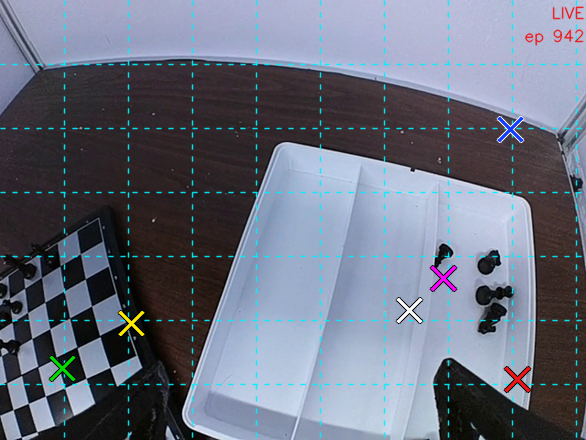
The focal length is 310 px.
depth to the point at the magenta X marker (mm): 271
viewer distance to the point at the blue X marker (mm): 371
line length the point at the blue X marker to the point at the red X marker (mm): 343
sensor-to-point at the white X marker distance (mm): 258
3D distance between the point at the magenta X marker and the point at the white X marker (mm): 48
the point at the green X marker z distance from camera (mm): 219
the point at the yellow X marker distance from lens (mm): 245
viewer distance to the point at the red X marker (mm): 196
